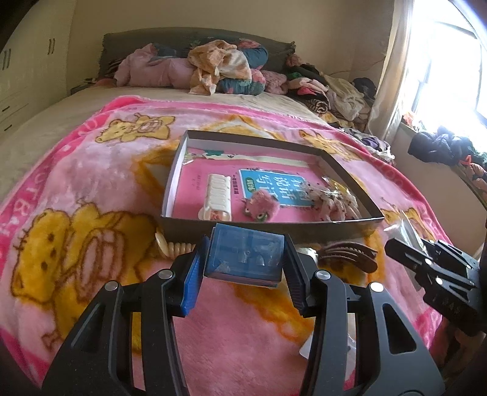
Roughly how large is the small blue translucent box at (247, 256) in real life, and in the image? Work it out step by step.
True size ≈ 4.2 cm
Opposite edges: (208, 249), (283, 263)
Size in pixels = √((283 - 208)² + (263 - 249)²) = 76 px
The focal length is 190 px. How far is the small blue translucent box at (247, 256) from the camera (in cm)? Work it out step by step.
Distance = focal length × true size / size in pixels = 190 × 4.2 / 76 = 10.5 cm
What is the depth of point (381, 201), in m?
0.33
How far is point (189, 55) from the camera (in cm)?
94.2
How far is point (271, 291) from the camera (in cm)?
15.9
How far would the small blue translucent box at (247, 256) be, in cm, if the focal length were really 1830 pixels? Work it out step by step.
Distance = focal length × true size / size in pixels = 1830 × 4.2 / 76 = 101.1 cm
